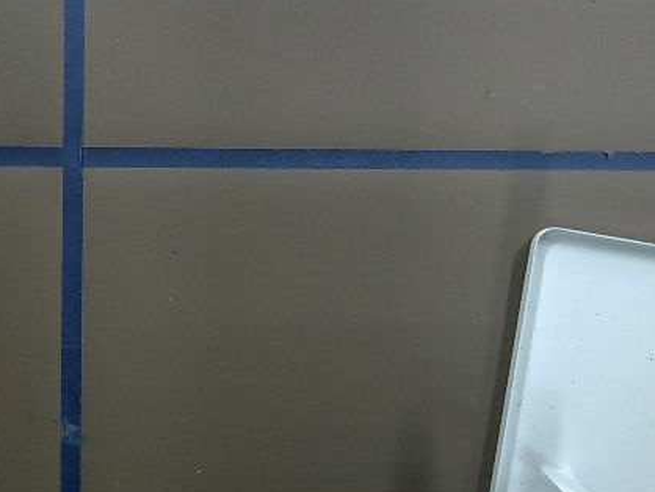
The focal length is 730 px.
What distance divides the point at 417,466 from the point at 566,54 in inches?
8.63

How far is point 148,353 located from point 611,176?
24.7 centimetres

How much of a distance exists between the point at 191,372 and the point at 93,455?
0.06 meters

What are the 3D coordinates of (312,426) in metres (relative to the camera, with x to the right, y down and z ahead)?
(-0.007, 0.089, 0.365)

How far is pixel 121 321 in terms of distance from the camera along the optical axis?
36.2 cm

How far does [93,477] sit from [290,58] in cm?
22.7

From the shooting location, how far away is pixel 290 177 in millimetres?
361

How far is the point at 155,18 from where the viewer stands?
0.36 m

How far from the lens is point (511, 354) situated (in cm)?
36.5

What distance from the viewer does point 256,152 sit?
0.36 metres

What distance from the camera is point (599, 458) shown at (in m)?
0.37

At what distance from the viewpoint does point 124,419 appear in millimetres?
364

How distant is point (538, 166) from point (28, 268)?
0.842ft

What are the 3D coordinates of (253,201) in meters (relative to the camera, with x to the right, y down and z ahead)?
(-0.037, -0.022, 0.361)

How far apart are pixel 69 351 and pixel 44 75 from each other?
0.14 m

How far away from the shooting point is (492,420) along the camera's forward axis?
1.201 ft

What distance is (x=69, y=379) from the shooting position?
1.189 ft

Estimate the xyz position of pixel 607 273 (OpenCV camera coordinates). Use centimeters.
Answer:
(14.0, 1.4, 36.4)
